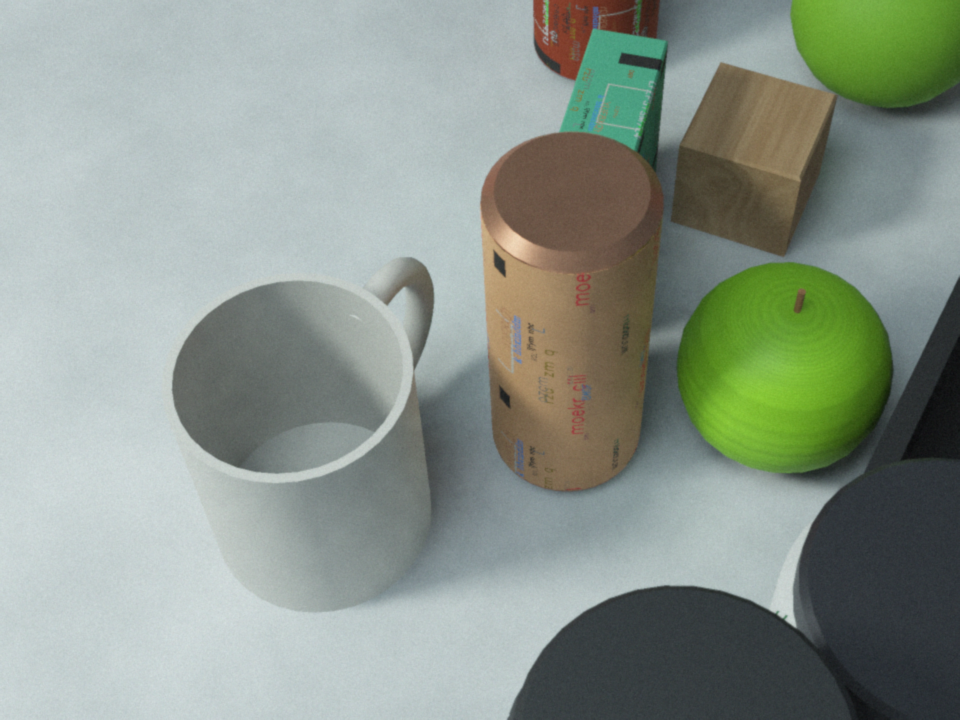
From the lens, the block seen at (751, 158) is about 21.4 inches away.
Straight-line distance, the can seen at (569, 304) to the surface at (955, 339): 5.1 inches.
Of the surface at (820, 606) and the can seen at (569, 304), the one in front from the camera's view is the surface at (820, 606).
The range from the camera to the surface at (812, 378) is 18.6 inches.
The distance from the block seen at (751, 158) to the surface at (560, 88) is 4.6 inches.
The depth of the surface at (250, 477) is 16.8 inches.
